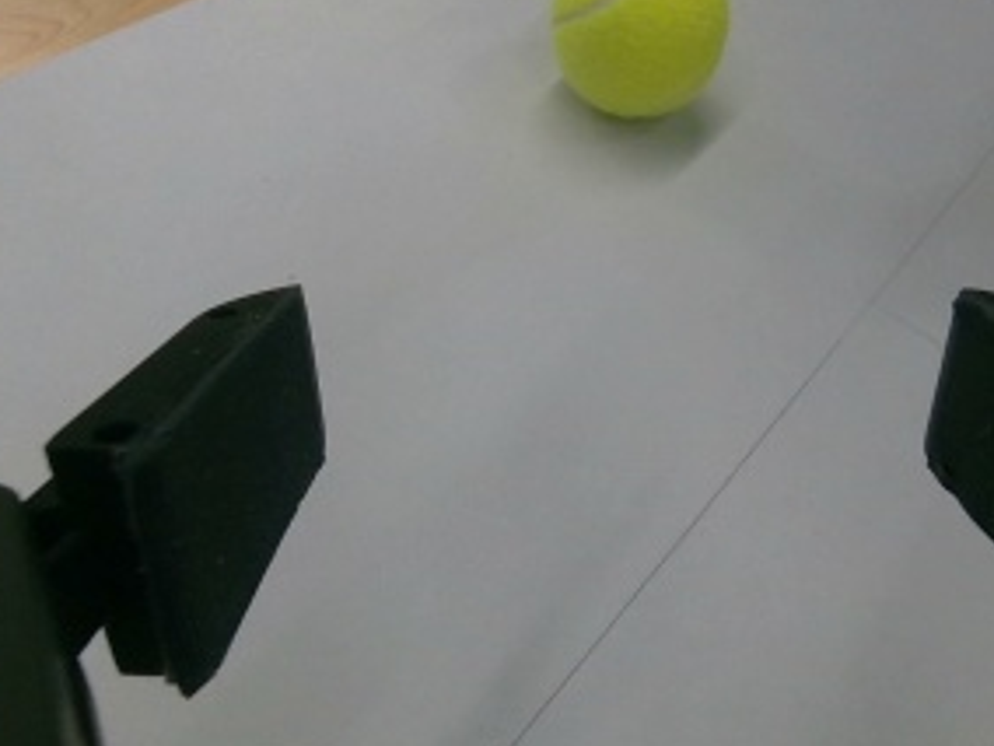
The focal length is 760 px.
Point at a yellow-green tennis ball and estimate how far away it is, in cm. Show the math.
Pixel: (635, 22)
Opposite edges: (558, 47), (722, 47)
Apparent size = 722 - 558 = 164 px
True size ≈ 6.0 cm
Distance from the camera = focal length · true size / apparent size = 760 · 6.0 / 164 = 27.8 cm
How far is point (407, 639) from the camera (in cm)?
18.5
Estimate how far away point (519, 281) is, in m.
0.253
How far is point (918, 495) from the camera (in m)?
0.224
